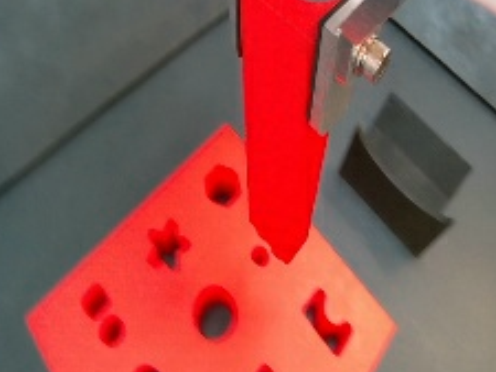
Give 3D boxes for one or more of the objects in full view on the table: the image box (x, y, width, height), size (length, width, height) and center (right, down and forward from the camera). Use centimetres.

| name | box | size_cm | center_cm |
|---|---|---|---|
| black curved block | [339, 95, 131, 160] | [11.4, 11.1, 6.2] | [18.9, -3.2, 39.7] |

